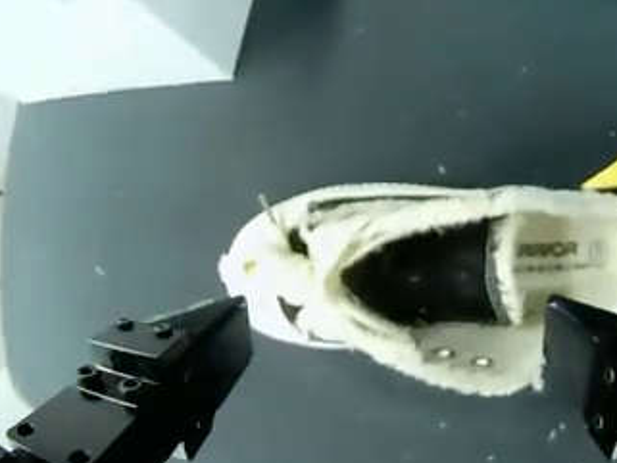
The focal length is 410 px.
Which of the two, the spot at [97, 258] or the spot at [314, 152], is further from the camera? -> The spot at [97, 258].
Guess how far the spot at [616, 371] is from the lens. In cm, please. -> 5.9 centimeters.
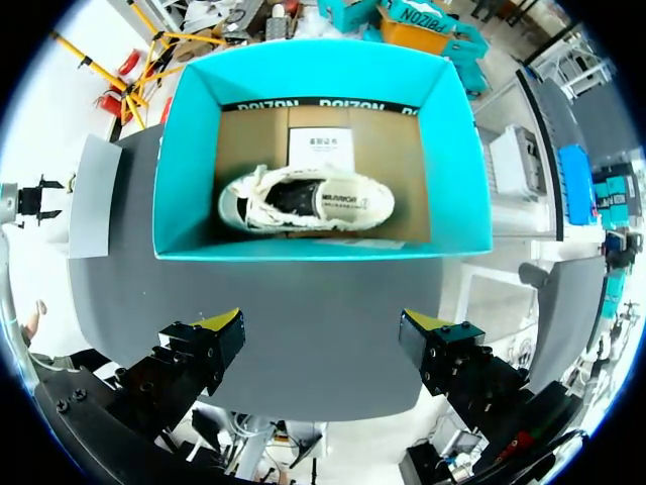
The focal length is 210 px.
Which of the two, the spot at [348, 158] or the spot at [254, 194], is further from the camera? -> The spot at [348, 158].
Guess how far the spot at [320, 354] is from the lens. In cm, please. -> 35.2 centimeters.
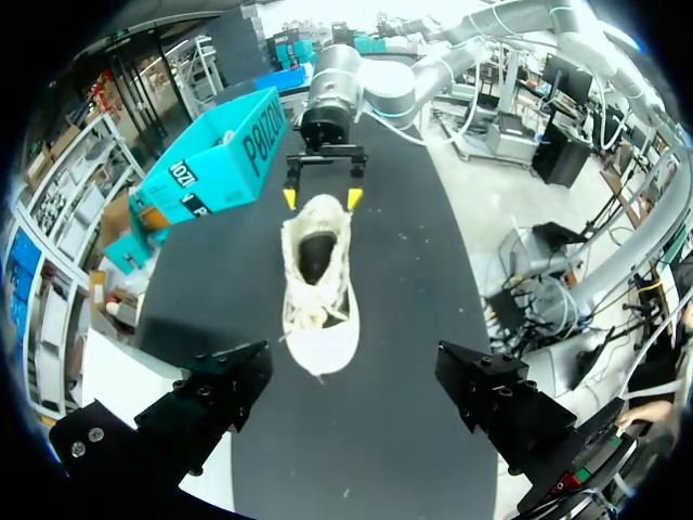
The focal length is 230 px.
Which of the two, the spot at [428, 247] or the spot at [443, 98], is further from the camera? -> The spot at [443, 98].
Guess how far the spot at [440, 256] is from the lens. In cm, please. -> 34.3 centimeters.
